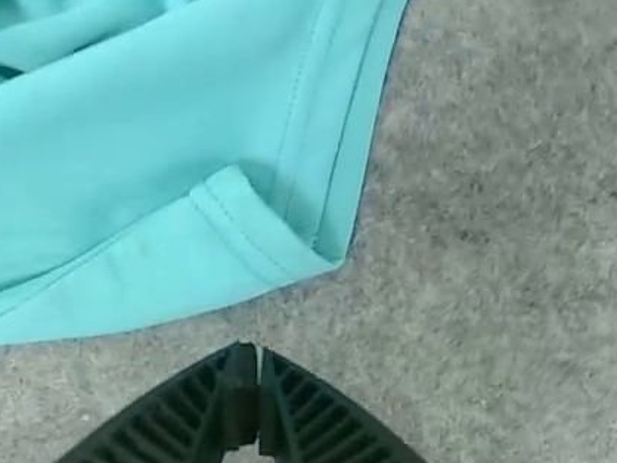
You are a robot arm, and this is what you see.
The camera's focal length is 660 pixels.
Q: Give me the depth of the teal shirt at x=78, y=182. Tell me briefly.
A: Roughly 20.3 cm from the viewpoint.
Q: What's the depth of the point at x=344, y=342 in this frame? Tell me briefly.
A: 22.2 cm or so.
Q: What's the camera's distance to the point at x=375, y=92? Tell me briefly.
A: Its depth is about 21.5 cm.
